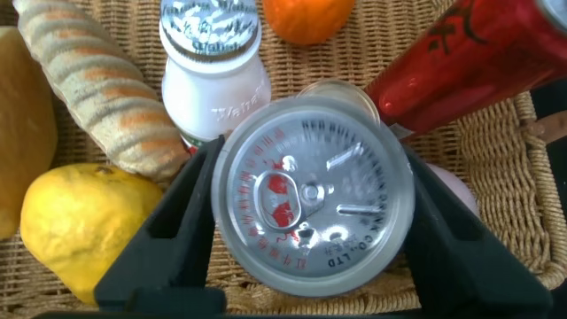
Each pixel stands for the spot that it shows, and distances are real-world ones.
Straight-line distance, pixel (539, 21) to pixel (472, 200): 11.8 cm.
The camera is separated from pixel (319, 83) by 21.1 cm.
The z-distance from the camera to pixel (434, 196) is 9.5 cm.
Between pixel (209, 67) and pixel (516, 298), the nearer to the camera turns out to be pixel (516, 298).
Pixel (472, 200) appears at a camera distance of 19.0 cm.
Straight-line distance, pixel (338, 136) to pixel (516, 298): 5.7 cm.
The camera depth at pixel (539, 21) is 10.8 cm.
